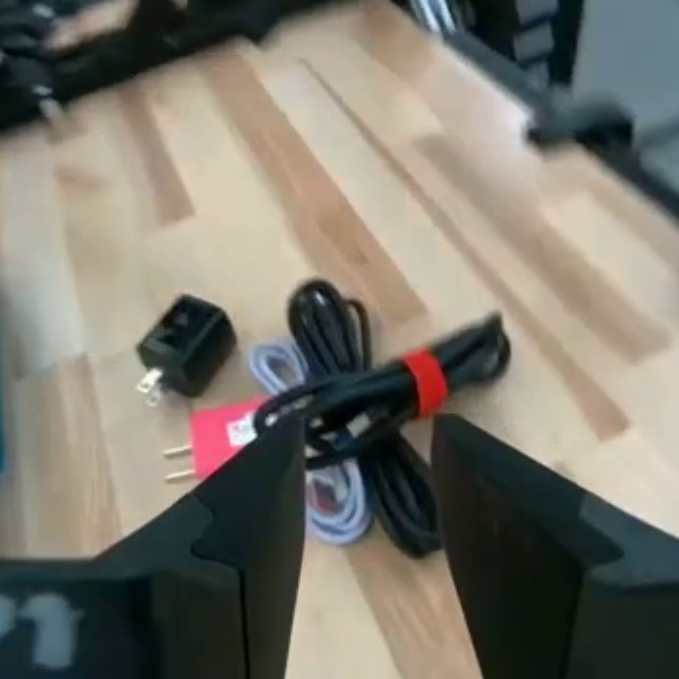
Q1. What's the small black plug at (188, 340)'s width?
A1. The real-world width of the small black plug at (188, 340) is close to 37 millimetres.

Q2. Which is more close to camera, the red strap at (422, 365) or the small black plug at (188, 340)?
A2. Depth-wise, of the red strap at (422, 365) and the small black plug at (188, 340), the nearer is the red strap.

